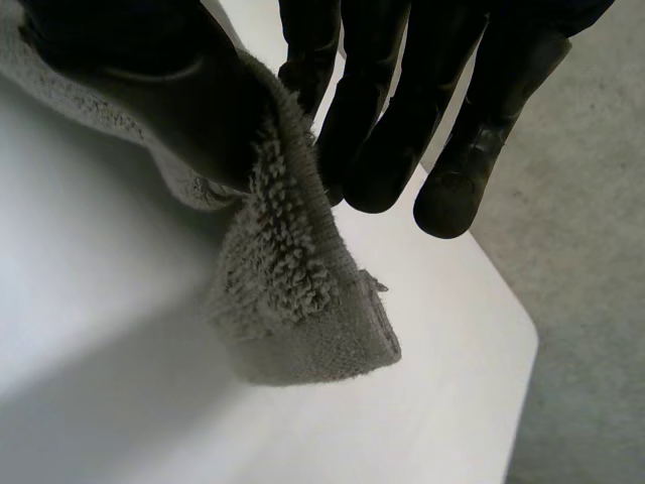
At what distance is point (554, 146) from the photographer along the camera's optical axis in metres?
0.62

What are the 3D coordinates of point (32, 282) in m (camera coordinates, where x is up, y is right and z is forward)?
(-0.029, -0.186, 0.256)

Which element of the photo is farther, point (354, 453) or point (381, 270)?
point (381, 270)

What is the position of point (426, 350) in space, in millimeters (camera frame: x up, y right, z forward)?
(-134, 129, 476)

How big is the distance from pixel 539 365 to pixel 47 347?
79.8cm

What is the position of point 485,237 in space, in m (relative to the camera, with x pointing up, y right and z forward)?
(0.002, 0.307, 0.731)

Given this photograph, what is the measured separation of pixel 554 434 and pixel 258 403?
0.75 m

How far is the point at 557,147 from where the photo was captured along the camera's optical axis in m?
0.62

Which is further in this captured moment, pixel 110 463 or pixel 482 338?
pixel 482 338

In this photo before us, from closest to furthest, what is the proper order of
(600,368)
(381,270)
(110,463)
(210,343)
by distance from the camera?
1. (110,463)
2. (210,343)
3. (381,270)
4. (600,368)

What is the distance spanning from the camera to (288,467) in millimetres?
301

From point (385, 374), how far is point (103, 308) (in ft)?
0.90

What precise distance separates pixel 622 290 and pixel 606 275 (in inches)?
1.29

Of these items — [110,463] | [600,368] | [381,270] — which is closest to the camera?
[110,463]

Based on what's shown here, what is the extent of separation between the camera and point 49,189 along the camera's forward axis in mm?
293

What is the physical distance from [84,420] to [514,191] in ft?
2.21

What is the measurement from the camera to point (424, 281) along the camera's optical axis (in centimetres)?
54.6

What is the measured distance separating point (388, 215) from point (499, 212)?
250 millimetres

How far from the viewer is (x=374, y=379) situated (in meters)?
0.40

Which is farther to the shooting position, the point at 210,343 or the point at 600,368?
the point at 600,368

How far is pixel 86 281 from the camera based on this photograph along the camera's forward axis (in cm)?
27.7

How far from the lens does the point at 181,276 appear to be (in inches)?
12.81

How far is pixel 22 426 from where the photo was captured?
22.2cm
